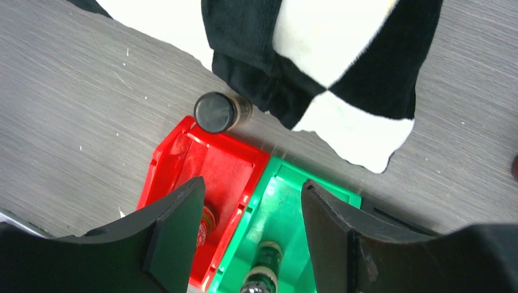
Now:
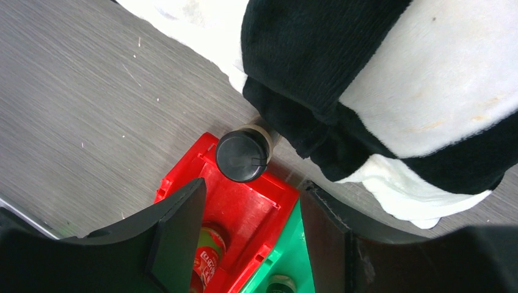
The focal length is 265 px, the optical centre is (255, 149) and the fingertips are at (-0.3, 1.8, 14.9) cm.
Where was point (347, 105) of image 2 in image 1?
[283, 54]
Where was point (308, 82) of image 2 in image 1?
[249, 33]
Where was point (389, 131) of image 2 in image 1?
[312, 64]
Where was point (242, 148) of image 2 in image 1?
[214, 104]
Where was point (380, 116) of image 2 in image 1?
[303, 53]
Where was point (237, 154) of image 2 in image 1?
[211, 110]
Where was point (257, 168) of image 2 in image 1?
[228, 118]
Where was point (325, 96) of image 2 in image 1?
[261, 40]
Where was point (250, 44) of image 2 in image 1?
[208, 16]
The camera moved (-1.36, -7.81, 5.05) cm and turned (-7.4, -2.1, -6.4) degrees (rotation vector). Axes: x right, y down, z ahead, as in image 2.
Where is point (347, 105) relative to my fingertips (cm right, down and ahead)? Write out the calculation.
Match in image 1: (283, 54)
Lens distortion: small
Without the rotation = (283, 54) rotated by (7.4, 2.1, 6.4) degrees = (308, 17)
Disparity in y = 17 - 105 = -88 px
Pixels from centre = 17 - 149 = -132 px
Depth = (focal length * move down - pixels from centre * move ahead) / disparity = (265 * (-7.81) - (-132) * 5.05) / (-88) = (-2069.65 - (-666.6)) / (-88) = -1403.05 / (-88) = 15.9 cm
Right of the camera = (x - centre x) * depth / focal length = (347 - 255) * 15.9 / 265 = 5.5 cm
Down from the camera = (y - centre y) * depth / focal length = (105 - 149) * 15.9 / 265 = -2.6 cm
Offset = (right, down, depth) - fingertips = (5.5, -2.6, 15.9) - (-0.3, 1.8, 14.9) = (5.8, -4.4, 1.0) cm
Between the fingers? no
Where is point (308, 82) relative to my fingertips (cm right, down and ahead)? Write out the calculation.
Match in image 1: (249, 33)
Lens distortion: small
Without the rotation = (249, 33) rotated by (7.4, 2.1, 6.4) degrees = (275, -10)
Disparity in y = -10 - 82 = -92 px
Pixels from centre = -10 - 149 = -159 px
Depth = (focal length * move down - pixels from centre * move ahead) / disparity = (265 * (-7.81) - (-159) * 5.05) / (-92) = (-2069.65 - (-802.95)) / (-92) = -1266.7 / (-92) = 13.8 cm
Right of the camera = (x - centre x) * depth / focal length = (308 - 255) * 13.8 / 265 = 2.8 cm
Down from the camera = (y - centre y) * depth / focal length = (82 - 149) * 13.8 / 265 = -3.5 cm
Offset = (right, down, depth) - fingertips = (2.8, -3.5, 13.8) - (-0.3, 1.8, 14.9) = (3.1, -5.3, -1.1) cm
Between the fingers? no
